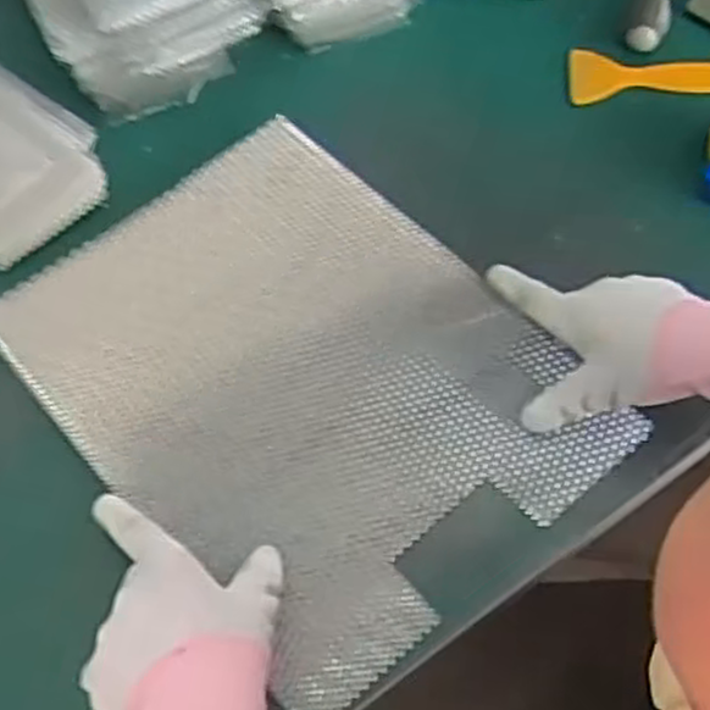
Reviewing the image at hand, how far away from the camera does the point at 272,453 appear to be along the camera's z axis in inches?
20.97

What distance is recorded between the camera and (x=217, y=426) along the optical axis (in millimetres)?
542

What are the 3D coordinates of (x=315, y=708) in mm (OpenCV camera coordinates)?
(-19, 171, 456)

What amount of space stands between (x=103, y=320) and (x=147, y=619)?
0.725 ft

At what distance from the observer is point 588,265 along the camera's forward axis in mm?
634

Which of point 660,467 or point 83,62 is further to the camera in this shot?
point 83,62

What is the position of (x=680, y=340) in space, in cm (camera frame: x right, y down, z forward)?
(16.2, -0.7, 47.9)

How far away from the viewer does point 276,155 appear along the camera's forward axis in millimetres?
646

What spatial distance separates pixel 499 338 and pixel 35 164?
1.114 feet

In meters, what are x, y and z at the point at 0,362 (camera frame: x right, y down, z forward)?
(-0.221, 0.005, 0.578)

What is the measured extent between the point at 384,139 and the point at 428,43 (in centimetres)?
11.3

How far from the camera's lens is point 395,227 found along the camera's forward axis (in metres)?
0.606

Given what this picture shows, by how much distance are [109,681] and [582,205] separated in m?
0.423

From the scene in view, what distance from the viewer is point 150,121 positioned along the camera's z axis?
0.691 metres

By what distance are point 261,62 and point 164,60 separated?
98 mm

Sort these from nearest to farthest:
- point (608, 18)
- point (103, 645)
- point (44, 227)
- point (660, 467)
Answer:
point (103, 645), point (660, 467), point (44, 227), point (608, 18)

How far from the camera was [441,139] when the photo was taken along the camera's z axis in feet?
2.206

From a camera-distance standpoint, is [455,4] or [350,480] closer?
[350,480]

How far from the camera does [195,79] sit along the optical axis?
0.703 m

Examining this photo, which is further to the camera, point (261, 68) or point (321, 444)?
point (261, 68)

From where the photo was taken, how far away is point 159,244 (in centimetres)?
61.7

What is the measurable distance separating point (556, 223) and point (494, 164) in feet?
0.207

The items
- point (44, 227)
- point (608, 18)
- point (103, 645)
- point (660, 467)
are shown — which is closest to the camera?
point (103, 645)
